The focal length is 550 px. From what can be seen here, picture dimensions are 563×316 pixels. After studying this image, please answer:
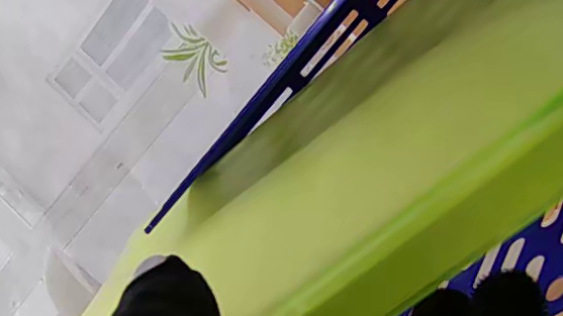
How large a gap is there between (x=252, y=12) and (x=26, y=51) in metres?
0.277

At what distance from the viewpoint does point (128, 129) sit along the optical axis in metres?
0.646

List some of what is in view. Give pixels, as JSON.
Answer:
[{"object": "lime-green file folder", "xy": [453, 161]}]

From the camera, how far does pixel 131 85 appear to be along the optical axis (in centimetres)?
64.8

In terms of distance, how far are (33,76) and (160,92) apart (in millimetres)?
161

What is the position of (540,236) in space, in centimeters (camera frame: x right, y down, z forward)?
(12.9, 4.0, 27.4)

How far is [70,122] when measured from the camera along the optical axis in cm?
65.9

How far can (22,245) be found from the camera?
665 millimetres

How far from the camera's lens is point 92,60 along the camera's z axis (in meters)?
0.657

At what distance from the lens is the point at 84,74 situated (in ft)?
2.160

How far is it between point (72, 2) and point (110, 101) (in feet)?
0.406

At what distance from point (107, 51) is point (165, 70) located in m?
0.074

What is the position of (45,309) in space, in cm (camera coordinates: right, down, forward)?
(-28.9, 18.6, 65.8)

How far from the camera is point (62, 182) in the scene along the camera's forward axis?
0.658m

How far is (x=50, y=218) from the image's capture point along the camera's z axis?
2.161ft
